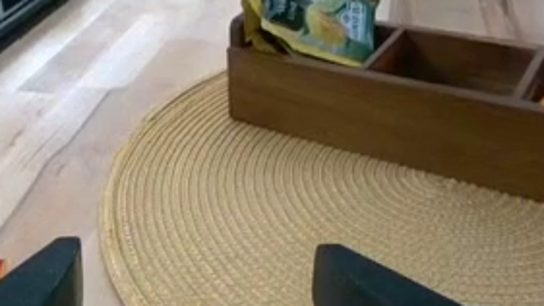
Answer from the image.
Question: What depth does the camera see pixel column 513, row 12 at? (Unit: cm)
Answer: Somewhere near 53.4 cm.

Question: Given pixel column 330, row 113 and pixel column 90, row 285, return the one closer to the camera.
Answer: Pixel column 90, row 285, by the look of it.

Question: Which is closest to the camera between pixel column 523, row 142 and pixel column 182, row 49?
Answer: Closer: pixel column 523, row 142

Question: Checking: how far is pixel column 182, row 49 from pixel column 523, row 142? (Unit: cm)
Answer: Around 26.3 cm, point to point.

